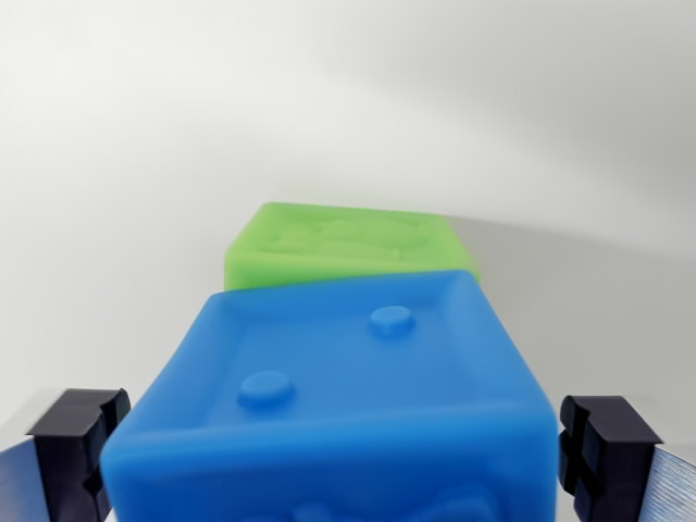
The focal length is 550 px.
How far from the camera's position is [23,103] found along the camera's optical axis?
5.93 inches

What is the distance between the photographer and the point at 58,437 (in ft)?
0.286

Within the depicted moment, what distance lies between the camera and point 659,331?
16.9 centimetres

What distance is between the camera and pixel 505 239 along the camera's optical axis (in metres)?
0.161

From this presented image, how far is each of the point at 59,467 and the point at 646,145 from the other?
15.6cm

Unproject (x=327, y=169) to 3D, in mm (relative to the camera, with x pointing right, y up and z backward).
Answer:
(-8, 26, -155)

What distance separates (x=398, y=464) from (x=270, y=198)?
105 mm

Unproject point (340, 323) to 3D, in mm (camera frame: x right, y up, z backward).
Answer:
(-3, -11, -96)

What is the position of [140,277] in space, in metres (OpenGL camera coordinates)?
(-0.064, -0.004, -0.165)

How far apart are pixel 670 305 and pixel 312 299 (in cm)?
11.9

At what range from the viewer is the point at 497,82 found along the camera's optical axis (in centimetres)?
14.8

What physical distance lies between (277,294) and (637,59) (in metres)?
0.114

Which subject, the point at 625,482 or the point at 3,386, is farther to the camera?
the point at 3,386

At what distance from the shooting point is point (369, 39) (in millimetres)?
145

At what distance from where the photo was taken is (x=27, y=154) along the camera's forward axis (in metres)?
0.155

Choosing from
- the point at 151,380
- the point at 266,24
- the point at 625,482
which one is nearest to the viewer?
the point at 625,482

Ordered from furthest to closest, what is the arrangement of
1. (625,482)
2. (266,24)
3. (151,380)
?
1. (151,380)
2. (266,24)
3. (625,482)

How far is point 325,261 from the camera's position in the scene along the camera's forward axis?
11.5 cm

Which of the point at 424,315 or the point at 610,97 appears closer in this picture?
the point at 424,315

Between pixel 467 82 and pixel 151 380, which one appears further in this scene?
pixel 151 380

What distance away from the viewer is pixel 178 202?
159mm

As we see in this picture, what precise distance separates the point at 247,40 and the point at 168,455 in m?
0.114

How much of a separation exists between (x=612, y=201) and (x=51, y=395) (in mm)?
146
